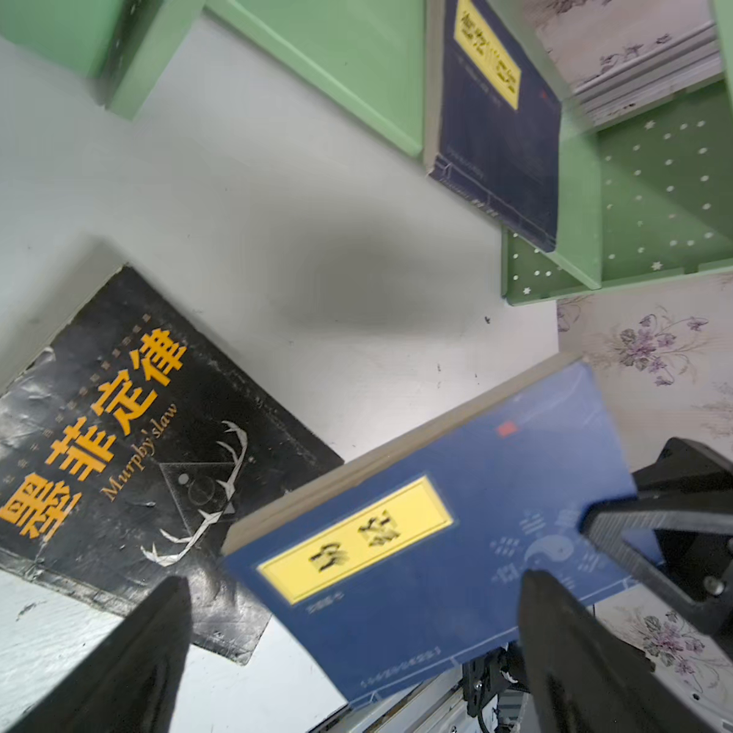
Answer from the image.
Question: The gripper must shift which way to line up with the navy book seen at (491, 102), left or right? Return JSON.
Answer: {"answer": "right"}

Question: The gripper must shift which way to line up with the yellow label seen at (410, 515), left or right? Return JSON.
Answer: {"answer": "right"}

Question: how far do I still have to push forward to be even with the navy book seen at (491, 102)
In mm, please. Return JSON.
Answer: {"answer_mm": 288}

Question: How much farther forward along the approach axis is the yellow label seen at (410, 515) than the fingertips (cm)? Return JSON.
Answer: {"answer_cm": 8.2}

